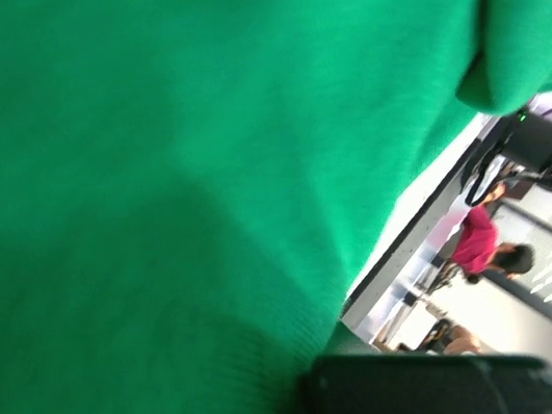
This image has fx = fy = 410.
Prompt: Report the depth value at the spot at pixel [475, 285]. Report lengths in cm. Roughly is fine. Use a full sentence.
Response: The z-distance from the camera to the spot at pixel [475, 285] is 343 cm.

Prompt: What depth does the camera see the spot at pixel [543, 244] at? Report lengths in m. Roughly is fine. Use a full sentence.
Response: Seen from the camera, the spot at pixel [543, 244] lies at a depth of 3.40 m.

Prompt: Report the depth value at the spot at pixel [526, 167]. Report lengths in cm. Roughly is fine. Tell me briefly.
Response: The spot at pixel [526, 167] sits 49 cm from the camera.

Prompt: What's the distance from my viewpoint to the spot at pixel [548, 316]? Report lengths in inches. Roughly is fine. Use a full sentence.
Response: The distance between the lens and the spot at pixel [548, 316] is 127 in.

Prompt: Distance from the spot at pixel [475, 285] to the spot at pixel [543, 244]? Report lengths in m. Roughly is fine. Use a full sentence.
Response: A straight line from the spot at pixel [543, 244] to the spot at pixel [475, 285] would be 0.67 m long.

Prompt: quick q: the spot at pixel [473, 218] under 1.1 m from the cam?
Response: No.

